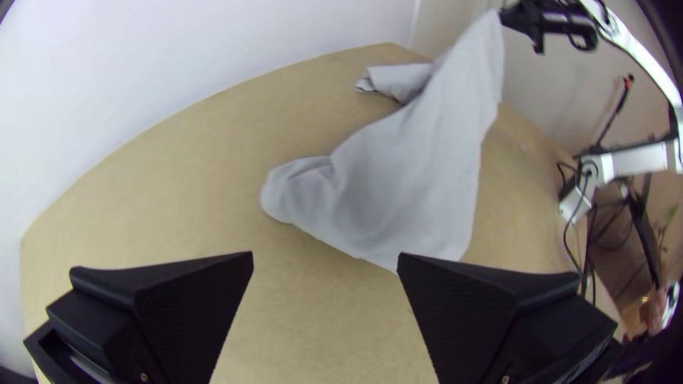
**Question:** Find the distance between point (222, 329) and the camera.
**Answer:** 2.9 in.

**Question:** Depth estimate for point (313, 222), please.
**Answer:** 10.6 in.

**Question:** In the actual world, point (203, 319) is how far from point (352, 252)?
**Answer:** 8.0 in.

